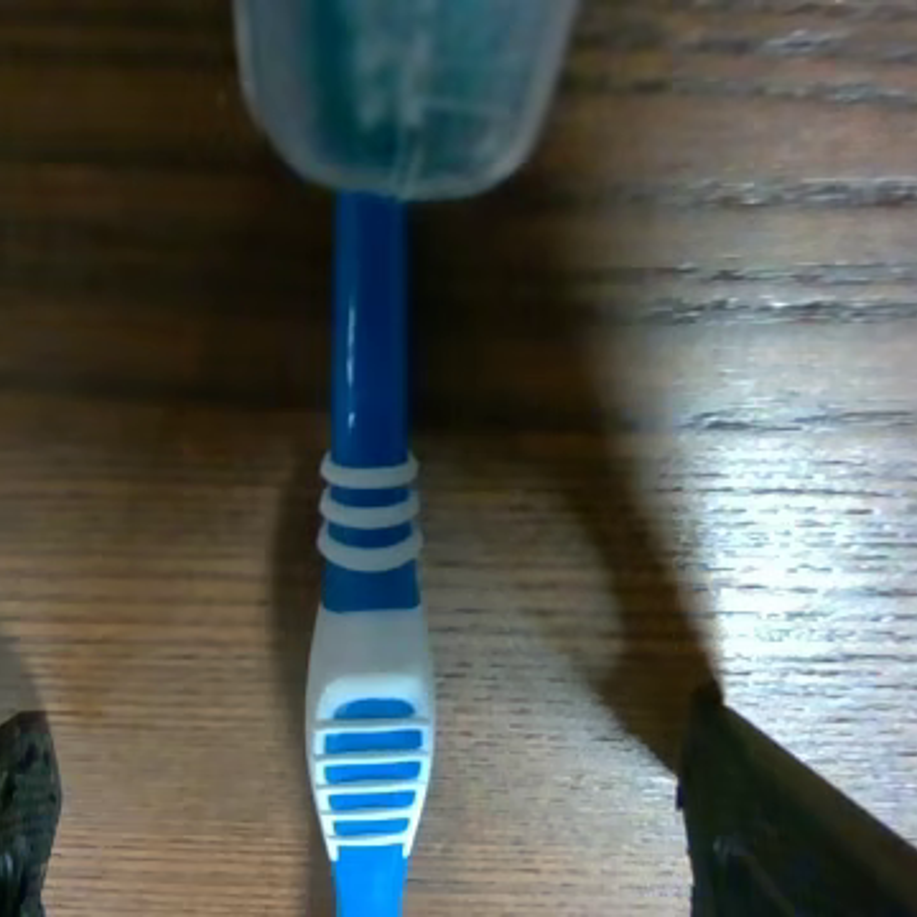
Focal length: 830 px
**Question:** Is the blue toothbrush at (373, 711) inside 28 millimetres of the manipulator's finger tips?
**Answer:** Yes.

